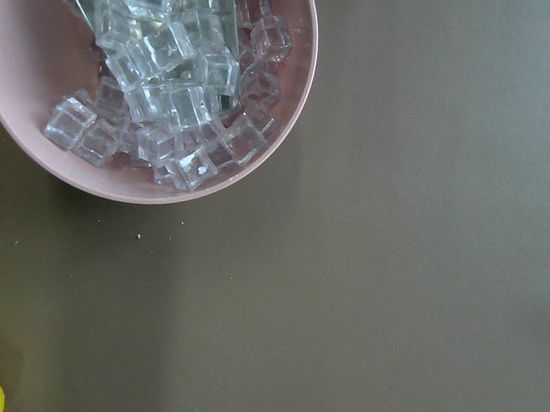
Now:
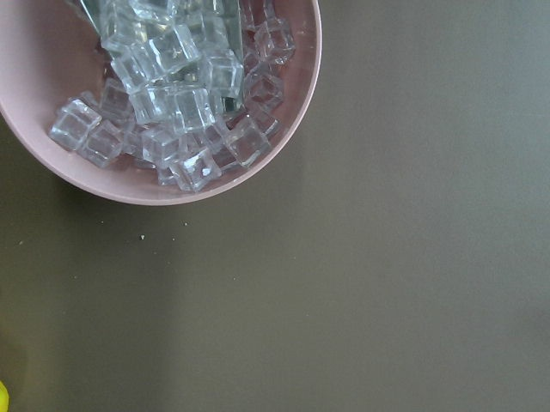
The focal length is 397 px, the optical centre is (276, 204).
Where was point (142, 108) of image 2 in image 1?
[137, 106]
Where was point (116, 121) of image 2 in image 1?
[111, 119]
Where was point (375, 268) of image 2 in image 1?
[373, 266]
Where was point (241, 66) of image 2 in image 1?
[236, 64]
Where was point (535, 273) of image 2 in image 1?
[533, 271]
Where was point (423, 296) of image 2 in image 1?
[421, 295]
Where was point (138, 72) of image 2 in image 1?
[133, 70]
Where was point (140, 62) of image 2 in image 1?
[135, 59]
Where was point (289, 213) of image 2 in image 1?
[286, 212]
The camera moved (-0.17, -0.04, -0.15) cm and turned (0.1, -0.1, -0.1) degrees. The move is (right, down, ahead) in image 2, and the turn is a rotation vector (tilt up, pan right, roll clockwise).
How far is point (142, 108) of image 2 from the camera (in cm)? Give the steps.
In image 1: (137, 106)
Lens distortion: small
Without the rotation = (137, 106) rotated by (-0.1, 0.1, 0.1) degrees = (138, 107)
Parallax in x = 138 - 142 = -4 px, too small to triangulate
Depth by eye ~ 25.0 cm
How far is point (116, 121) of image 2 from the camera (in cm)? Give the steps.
In image 1: (111, 119)
Lens distortion: small
Without the rotation = (111, 119) rotated by (-0.1, 0.1, 0.1) degrees = (112, 119)
Parallax in x = 112 - 116 = -4 px, too small to triangulate
Depth by eye ~ 27.6 cm
